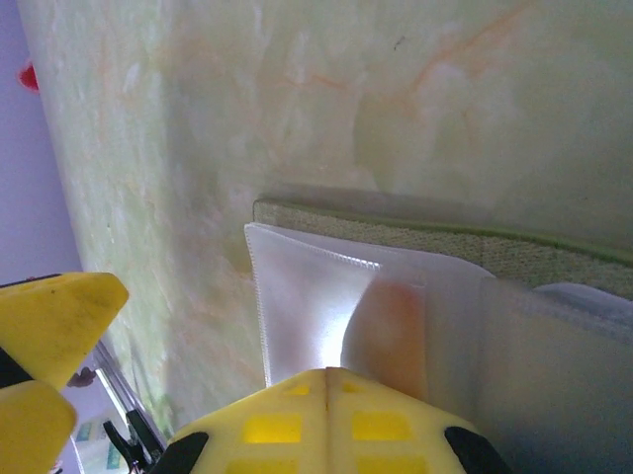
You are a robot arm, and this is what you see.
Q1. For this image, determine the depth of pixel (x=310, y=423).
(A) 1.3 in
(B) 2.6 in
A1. (B) 2.6 in

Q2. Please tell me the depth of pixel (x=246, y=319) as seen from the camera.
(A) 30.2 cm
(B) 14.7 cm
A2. (B) 14.7 cm

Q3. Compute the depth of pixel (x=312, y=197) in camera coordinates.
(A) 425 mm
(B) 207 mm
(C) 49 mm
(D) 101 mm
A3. (D) 101 mm

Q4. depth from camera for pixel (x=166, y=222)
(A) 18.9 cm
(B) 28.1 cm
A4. (A) 18.9 cm

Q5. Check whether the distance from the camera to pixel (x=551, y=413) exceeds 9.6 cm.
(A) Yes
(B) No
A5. (B) No

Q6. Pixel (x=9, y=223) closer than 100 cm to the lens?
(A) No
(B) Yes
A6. (B) Yes

